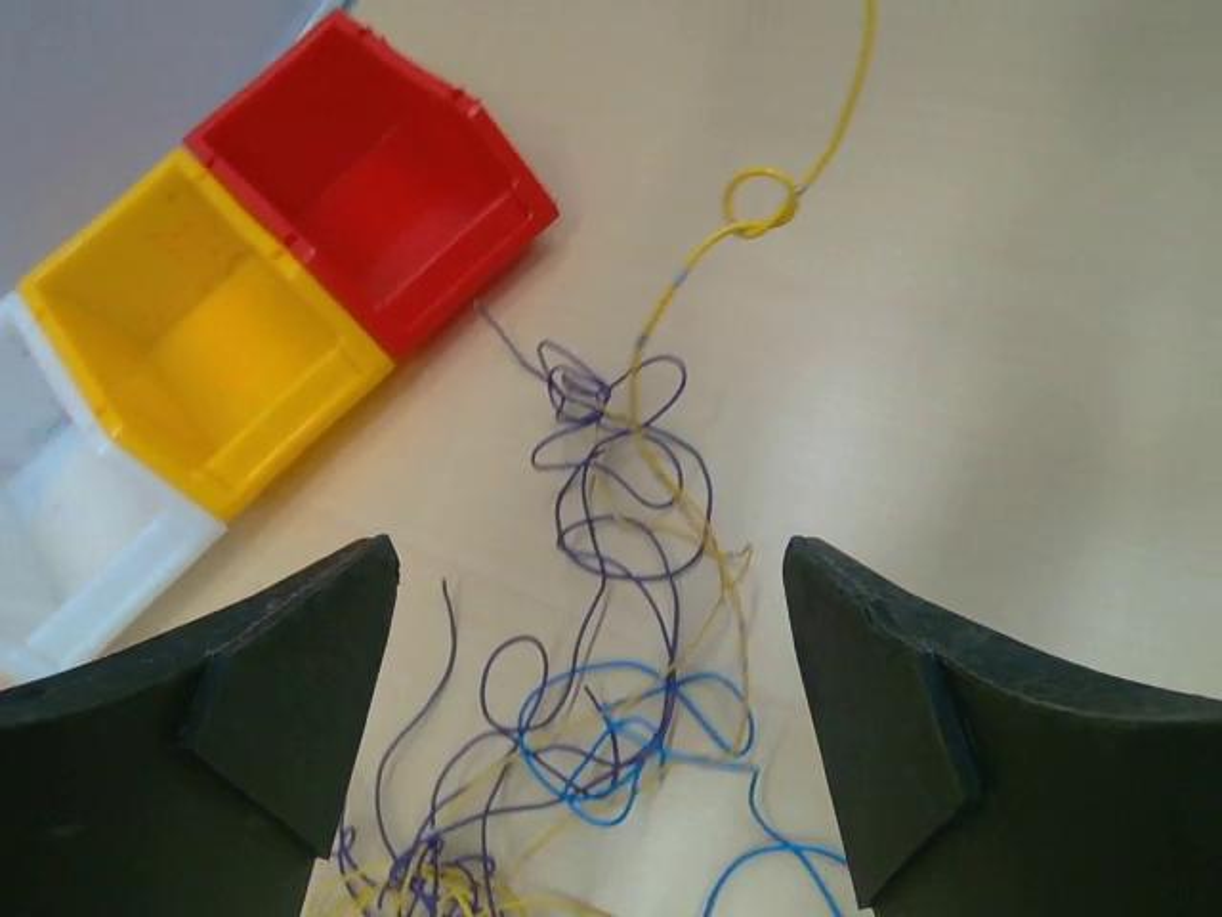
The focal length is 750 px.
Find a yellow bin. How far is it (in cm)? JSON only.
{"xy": [214, 358], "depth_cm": 45.6}
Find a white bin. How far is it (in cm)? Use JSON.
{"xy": [96, 533], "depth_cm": 43.0}
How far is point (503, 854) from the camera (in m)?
0.321
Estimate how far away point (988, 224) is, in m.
0.372
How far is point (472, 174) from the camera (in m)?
0.434
